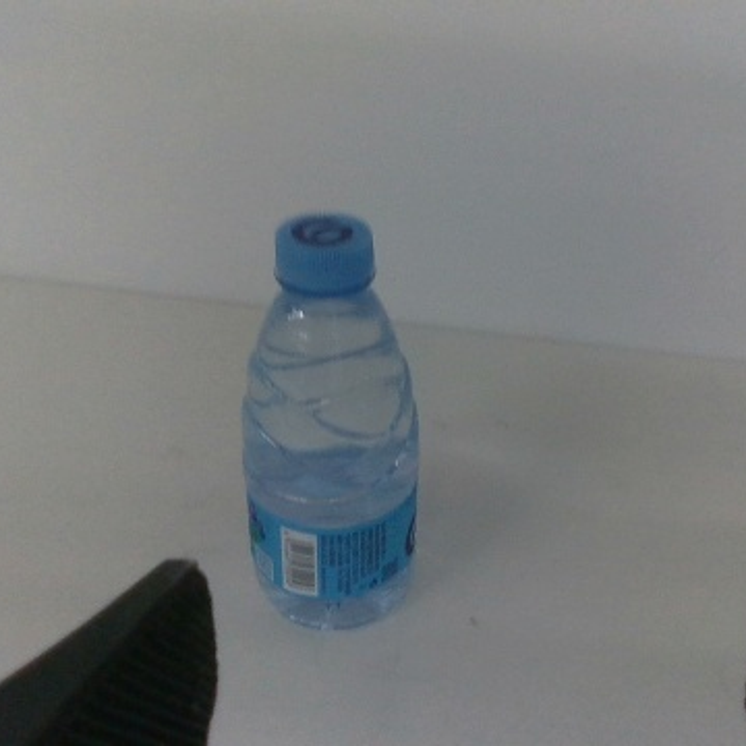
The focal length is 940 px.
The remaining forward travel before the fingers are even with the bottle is 0.189 metres.
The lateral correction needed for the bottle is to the left.
